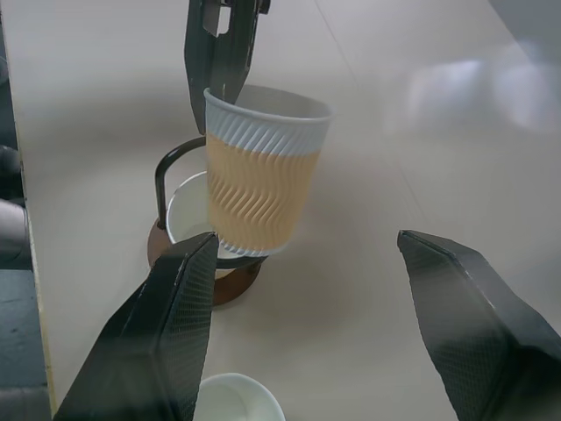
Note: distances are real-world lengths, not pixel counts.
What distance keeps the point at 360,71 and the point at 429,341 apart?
0.47m

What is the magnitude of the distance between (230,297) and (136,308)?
0.25m

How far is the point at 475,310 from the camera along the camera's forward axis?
6.6cm

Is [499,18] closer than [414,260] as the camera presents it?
No

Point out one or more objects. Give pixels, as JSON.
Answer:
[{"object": "black hoops", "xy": [161, 186]}]

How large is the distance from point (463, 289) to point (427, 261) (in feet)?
0.05

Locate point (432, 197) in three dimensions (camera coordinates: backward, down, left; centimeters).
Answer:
(-43.3, -1.6, -19.7)

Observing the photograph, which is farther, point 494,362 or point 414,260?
point 414,260

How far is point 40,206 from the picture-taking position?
0.31 meters

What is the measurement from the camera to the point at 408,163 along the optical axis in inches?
17.46

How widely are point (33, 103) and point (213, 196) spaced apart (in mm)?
269

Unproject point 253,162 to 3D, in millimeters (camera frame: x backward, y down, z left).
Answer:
(-170, -23, 11)

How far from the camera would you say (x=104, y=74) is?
0.37 meters

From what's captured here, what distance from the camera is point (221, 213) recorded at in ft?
0.65

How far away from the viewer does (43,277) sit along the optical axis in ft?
0.94

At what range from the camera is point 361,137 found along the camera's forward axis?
43.8cm

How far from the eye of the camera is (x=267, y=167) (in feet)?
0.56

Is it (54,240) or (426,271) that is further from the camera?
(54,240)
